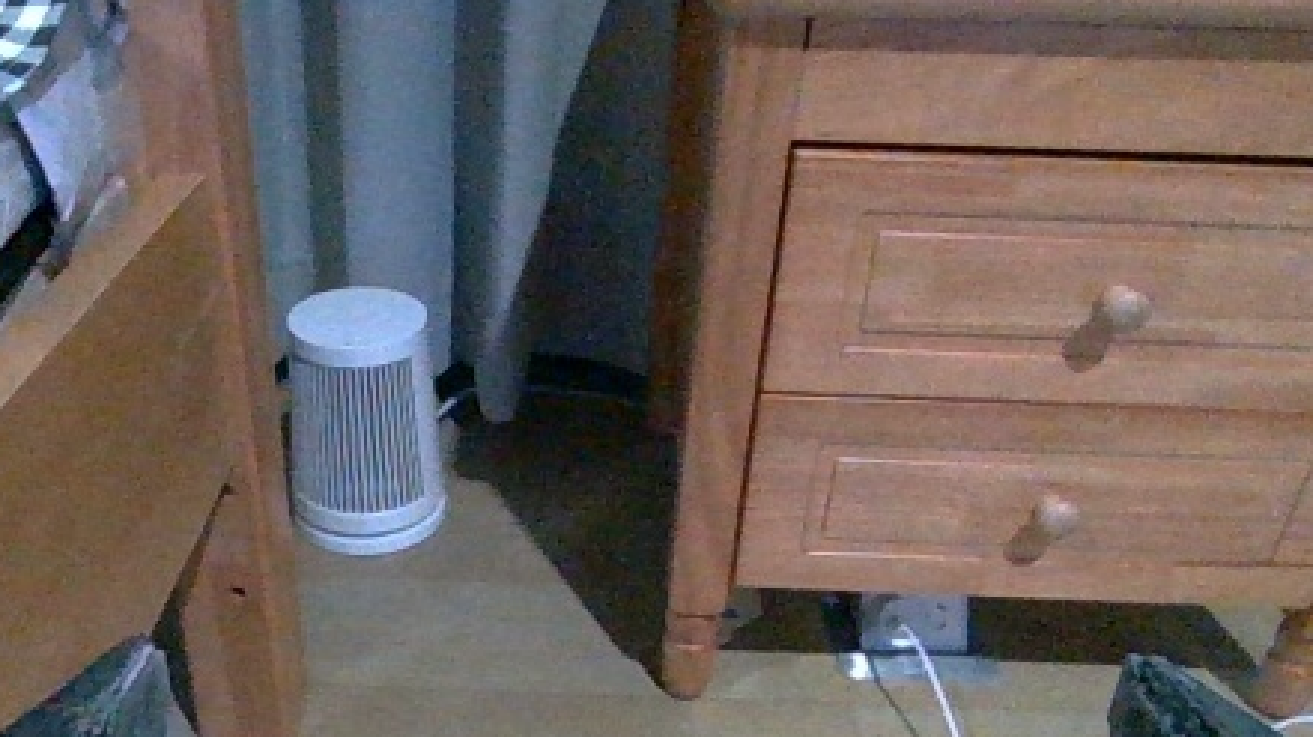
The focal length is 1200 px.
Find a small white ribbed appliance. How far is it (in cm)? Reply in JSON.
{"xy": [371, 496], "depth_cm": 94.1}
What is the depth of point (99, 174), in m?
0.499
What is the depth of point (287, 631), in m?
0.751
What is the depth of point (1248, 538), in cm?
72.6
